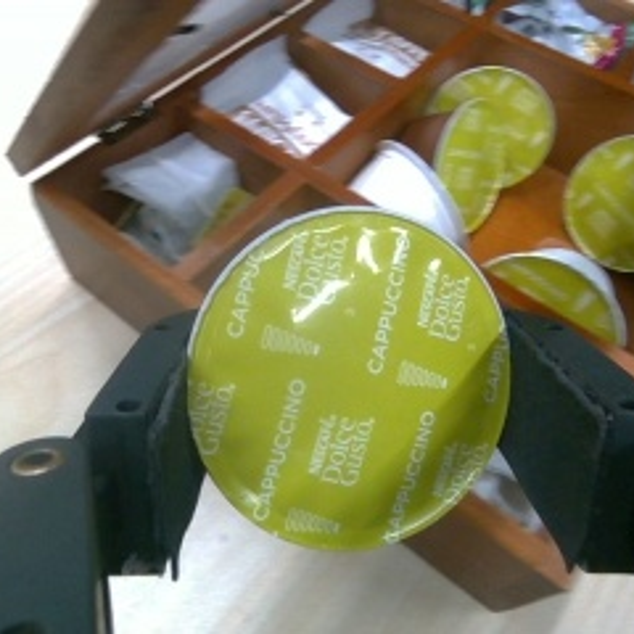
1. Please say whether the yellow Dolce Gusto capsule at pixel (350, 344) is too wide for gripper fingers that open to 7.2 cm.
No.
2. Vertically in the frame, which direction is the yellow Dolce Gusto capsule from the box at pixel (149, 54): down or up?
Down.
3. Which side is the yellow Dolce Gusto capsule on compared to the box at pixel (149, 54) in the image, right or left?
Right.
